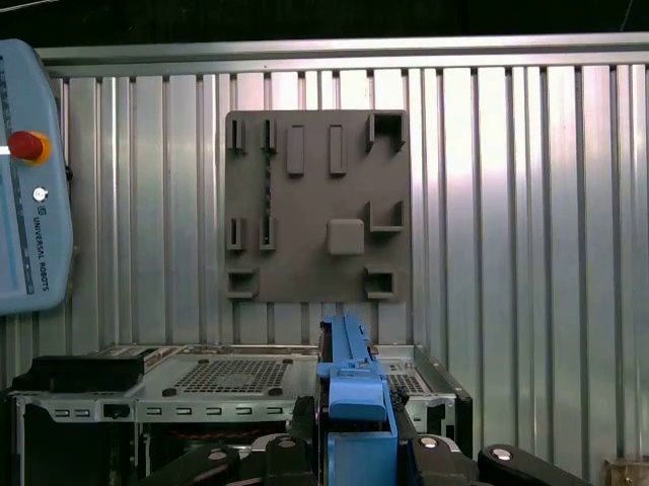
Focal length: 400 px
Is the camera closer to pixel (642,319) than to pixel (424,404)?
No
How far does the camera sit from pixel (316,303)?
About 45.7 centimeters
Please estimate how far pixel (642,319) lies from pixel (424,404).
About 33.2 centimeters
